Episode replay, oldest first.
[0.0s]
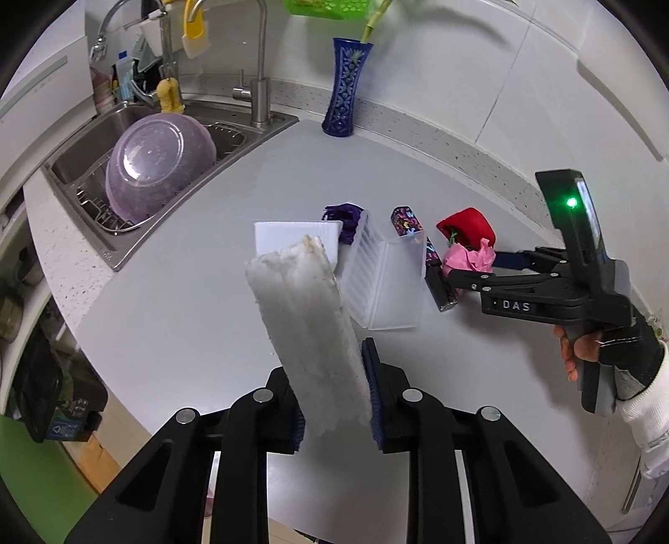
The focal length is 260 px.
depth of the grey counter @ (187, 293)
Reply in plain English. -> The grey counter @ (187, 293) has a depth from the camera of 213 mm.
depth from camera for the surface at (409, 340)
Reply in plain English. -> From the viewpoint of this photo, the surface at (409, 340) is 225 mm away.
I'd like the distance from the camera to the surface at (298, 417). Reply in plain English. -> The camera sees the surface at (298, 417) at a depth of 72 mm.
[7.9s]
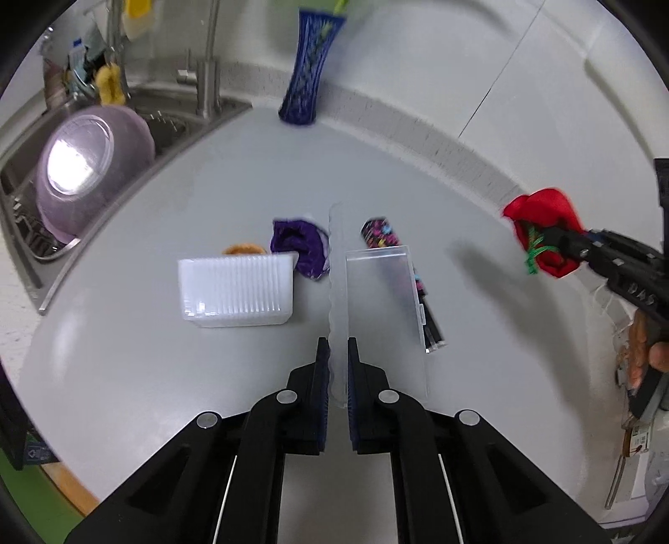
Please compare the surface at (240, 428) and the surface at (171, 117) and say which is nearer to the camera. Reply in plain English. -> Weighing the surface at (240, 428) against the surface at (171, 117) for camera distance, the nearer is the surface at (240, 428).
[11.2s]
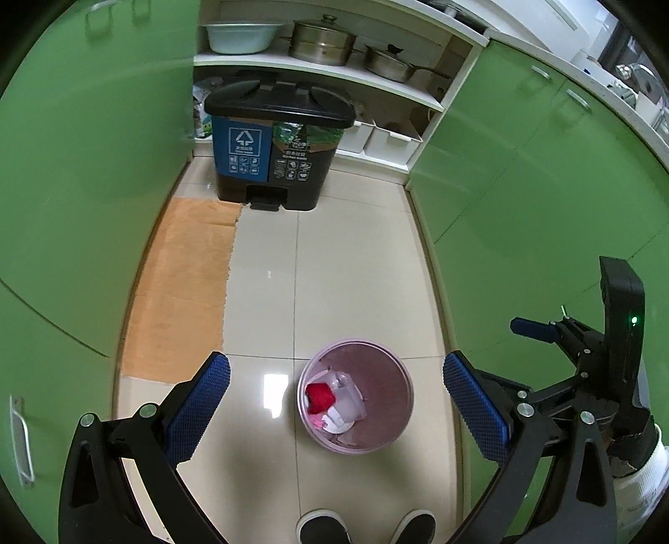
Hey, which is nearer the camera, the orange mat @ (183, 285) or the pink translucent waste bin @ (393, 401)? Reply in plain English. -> Looking at the orange mat @ (183, 285) and the pink translucent waste bin @ (393, 401), the camera sits closer to the pink translucent waste bin.
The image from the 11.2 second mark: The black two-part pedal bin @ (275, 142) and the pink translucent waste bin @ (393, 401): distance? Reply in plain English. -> The distance separating the black two-part pedal bin @ (275, 142) and the pink translucent waste bin @ (393, 401) is roughly 682 mm.
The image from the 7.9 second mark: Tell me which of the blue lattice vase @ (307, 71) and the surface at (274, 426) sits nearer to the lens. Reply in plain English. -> Checking the blue lattice vase @ (307, 71) against the surface at (274, 426), the one with less depth is the surface at (274, 426).
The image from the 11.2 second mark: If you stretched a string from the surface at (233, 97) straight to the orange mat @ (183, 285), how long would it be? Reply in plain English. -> In the real scene, the surface at (233, 97) and the orange mat @ (183, 285) are separated by 519 mm, point to point.
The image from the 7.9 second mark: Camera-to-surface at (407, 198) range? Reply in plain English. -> The surface at (407, 198) sits 292 mm from the camera.
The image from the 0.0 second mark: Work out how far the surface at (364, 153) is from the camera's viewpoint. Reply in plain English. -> The photo places the surface at (364, 153) at a depth of 369 mm.
